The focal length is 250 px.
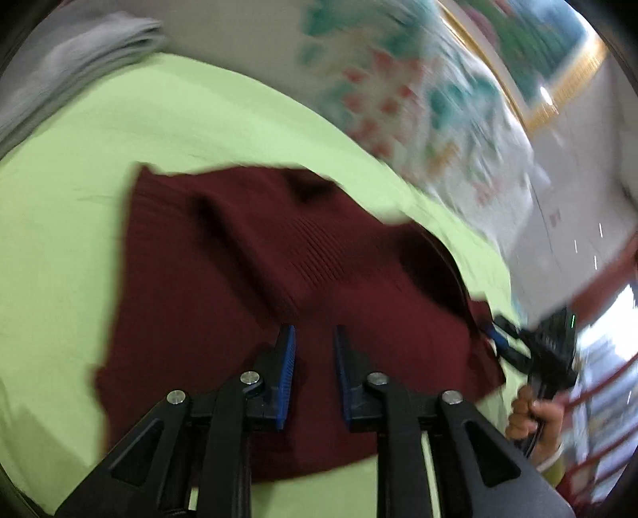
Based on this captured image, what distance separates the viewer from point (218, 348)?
0.124 metres

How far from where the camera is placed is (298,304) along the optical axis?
0.155m

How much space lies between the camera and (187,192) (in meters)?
0.161

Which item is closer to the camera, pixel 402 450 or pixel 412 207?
pixel 402 450

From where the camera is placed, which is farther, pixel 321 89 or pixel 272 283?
pixel 321 89

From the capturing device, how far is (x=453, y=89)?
359 millimetres

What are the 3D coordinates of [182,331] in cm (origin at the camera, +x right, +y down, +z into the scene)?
(-7.2, 3.5, 11.9)

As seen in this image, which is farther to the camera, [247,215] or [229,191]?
[229,191]

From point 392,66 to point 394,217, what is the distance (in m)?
0.279

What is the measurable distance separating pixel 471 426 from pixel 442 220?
560mm

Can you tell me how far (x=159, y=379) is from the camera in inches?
3.90

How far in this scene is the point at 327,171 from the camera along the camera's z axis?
319 millimetres

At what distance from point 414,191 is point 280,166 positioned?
377 mm

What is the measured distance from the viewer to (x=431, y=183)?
1.761 ft

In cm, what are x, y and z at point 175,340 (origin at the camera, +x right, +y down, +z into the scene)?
(-7.4, 3.9, 11.5)

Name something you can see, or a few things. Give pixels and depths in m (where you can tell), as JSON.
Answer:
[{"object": "dark red knit sweater", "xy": [247, 271], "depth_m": 0.153}, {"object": "white floral quilt", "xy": [399, 92], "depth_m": 0.347}, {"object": "light green bed sheet", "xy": [80, 159]}]

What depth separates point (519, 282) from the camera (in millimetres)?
1404

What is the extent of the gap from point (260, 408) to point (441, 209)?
25.15 inches
